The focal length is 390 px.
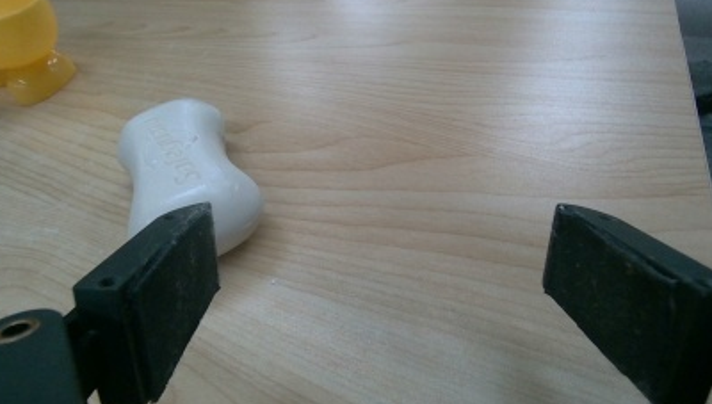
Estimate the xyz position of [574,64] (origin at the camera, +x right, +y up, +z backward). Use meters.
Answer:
(0.114, 0.072, -0.202)

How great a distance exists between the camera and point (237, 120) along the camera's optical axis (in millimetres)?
215

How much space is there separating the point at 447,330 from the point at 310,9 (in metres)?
0.27

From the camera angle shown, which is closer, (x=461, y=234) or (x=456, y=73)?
(x=461, y=234)

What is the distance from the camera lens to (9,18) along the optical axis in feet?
0.73

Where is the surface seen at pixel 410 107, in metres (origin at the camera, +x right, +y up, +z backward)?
(0.028, 0.049, -0.199)

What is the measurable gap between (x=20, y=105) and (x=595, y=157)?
0.35m

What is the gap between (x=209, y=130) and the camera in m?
0.17

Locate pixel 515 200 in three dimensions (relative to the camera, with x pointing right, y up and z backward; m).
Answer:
(0.062, 0.001, -0.151)

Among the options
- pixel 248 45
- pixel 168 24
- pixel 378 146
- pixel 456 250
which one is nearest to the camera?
pixel 456 250

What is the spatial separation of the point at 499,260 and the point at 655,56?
153 mm

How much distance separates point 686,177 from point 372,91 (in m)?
0.14

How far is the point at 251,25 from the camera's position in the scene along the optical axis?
298mm

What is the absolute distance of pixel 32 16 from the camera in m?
0.23

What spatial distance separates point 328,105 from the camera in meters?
0.21

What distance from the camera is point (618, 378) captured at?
10.6 centimetres

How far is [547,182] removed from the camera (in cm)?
15.4

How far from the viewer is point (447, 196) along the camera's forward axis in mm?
157

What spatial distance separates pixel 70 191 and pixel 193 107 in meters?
0.08

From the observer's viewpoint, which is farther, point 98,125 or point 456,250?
point 98,125

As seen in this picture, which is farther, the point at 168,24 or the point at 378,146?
the point at 168,24

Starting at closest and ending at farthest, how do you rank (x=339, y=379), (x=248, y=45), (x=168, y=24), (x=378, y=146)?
(x=339, y=379) < (x=378, y=146) < (x=248, y=45) < (x=168, y=24)

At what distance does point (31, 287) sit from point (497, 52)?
0.26 m
